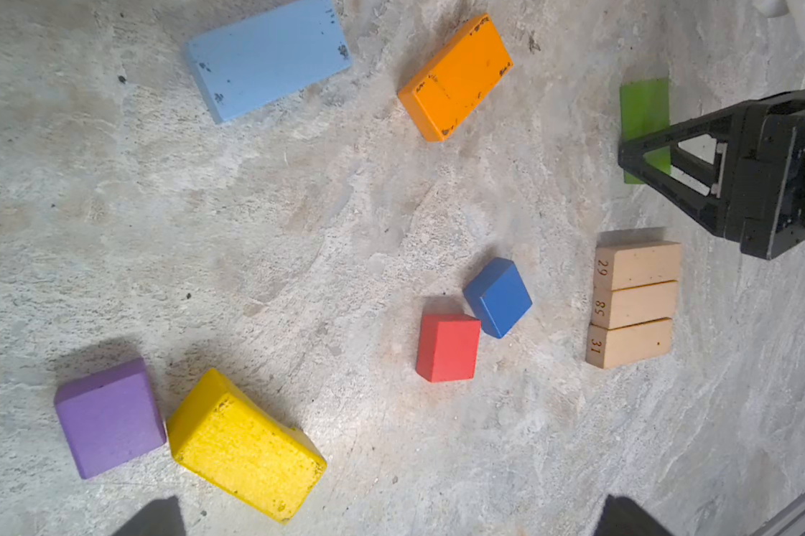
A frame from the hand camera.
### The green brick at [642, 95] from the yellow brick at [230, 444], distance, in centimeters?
31.4

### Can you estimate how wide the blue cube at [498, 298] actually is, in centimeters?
3.5

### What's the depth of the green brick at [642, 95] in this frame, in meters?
0.321

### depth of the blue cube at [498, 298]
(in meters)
0.263

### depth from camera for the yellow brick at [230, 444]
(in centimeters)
18.4

